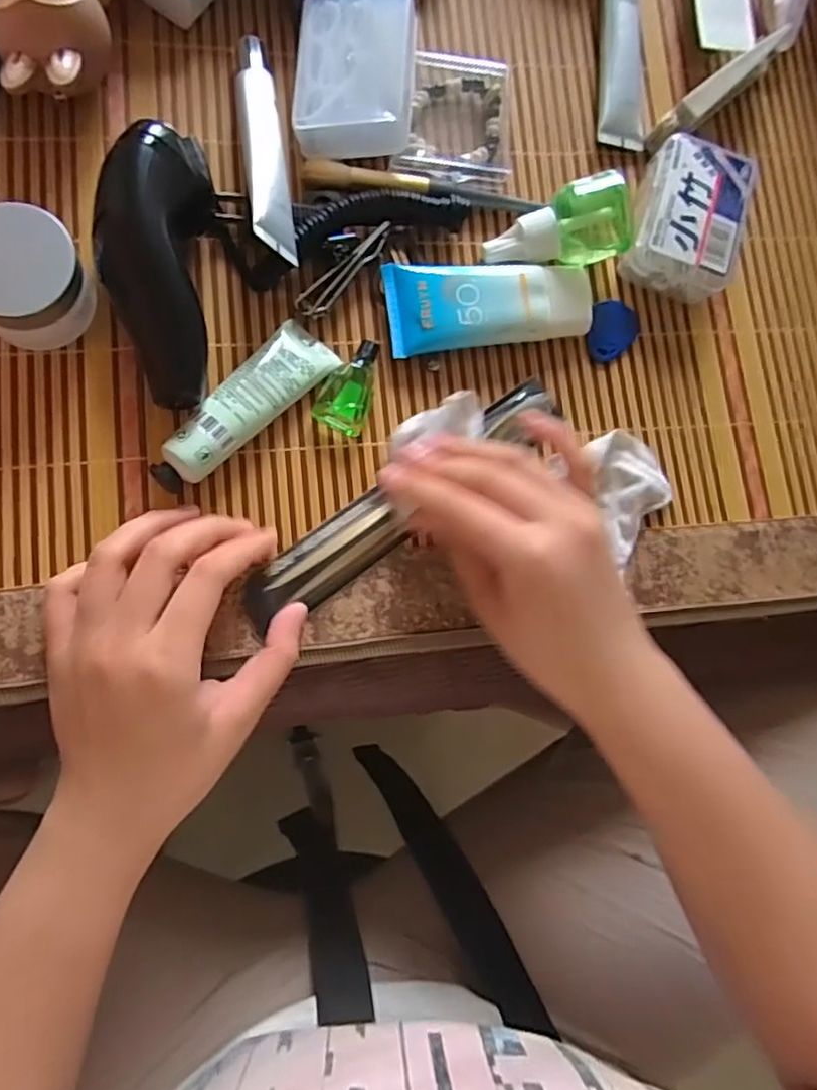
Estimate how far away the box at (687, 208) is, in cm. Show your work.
Edge pixels: (710, 141), (668, 298)
Actual size ≈ 9.6 cm
Size in pixels = √((710 - 668)² + (298 - 141)²) = 163 px
Focal length ≈ 630 px
Depth = focal length · actual size / size in pixels = 630 · 9.6 / 163 = 37.1 cm
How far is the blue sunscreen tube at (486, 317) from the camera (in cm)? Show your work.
Edge pixels: (387, 313), (590, 286)
Actual size ≈ 11.4 cm
Size in pixels = √((590 - 387)² + (313 - 286)²) = 205 px
Depth = focal length · actual size / size in pixels = 630 · 11.4 / 205 = 35.0 cm
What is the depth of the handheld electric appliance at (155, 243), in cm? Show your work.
Edge pixels: (173, 129), (155, 404)
Actual size ≈ 13.4 cm
Size in pixels = √((173 - 155)² + (404 - 129)²) = 276 px
Depth = focal length · actual size / size in pixels = 630 · 13.4 / 276 = 30.6 cm
